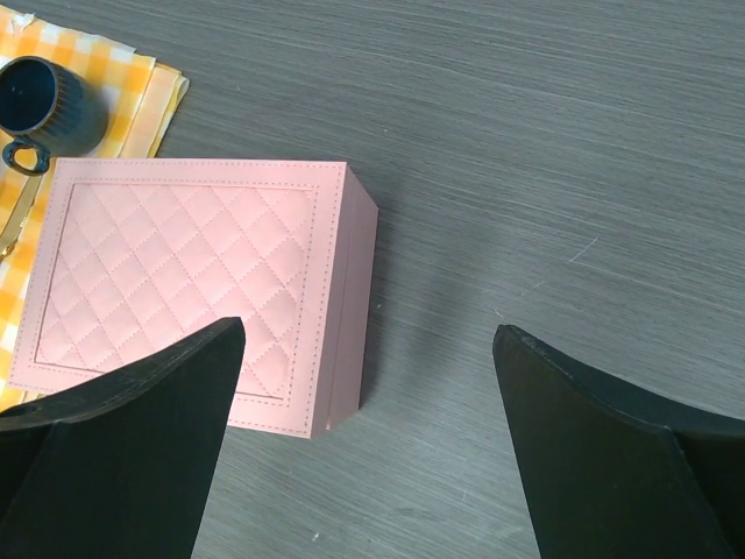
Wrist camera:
(1) Check whether the pink box at pixel (158, 247) lies right of the TCP. True or false?
Solution: False
(2) if the hand moves 9 inches straight ahead, does it still fall short of the pink box at pixel (158, 247)
True or false?
Solution: False
